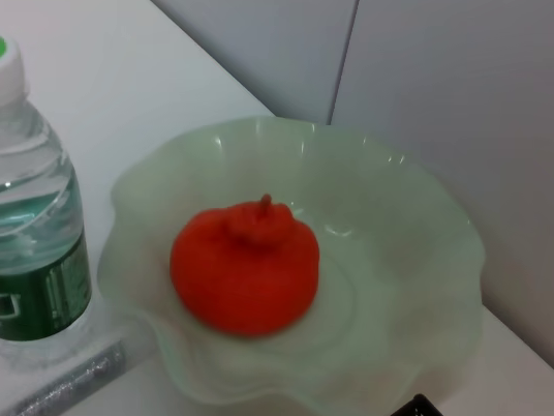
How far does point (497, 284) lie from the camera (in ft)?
1.33

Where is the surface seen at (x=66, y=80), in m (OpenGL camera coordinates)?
(-0.172, 0.104, -0.515)

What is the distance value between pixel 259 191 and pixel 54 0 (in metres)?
0.33

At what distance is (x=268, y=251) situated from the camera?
0.33 meters

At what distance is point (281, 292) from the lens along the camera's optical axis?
335mm

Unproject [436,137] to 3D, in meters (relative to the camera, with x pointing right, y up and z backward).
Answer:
(0.103, 0.046, -0.404)

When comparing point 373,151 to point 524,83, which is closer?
point 524,83

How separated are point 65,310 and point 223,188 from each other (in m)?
0.14

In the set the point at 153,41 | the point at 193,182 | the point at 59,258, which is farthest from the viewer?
the point at 153,41

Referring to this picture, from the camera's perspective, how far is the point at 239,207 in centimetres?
33.6

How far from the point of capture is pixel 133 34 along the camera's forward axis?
577mm

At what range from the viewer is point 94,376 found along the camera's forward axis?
0.32 meters

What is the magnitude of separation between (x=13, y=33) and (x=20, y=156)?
35.5 centimetres

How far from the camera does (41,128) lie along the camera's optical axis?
25.8 centimetres

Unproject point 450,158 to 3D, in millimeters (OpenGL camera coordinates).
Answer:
(111, 31, -402)

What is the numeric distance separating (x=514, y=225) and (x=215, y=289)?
0.18m

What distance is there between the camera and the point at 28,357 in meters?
0.33

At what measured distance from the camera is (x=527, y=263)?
0.38 meters

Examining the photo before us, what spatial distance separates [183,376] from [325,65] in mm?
266

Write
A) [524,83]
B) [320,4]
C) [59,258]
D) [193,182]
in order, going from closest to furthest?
[59,258]
[524,83]
[193,182]
[320,4]

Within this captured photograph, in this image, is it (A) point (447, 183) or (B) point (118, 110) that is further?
(B) point (118, 110)

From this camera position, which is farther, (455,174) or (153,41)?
(153,41)

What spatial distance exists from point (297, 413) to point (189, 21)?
396 mm
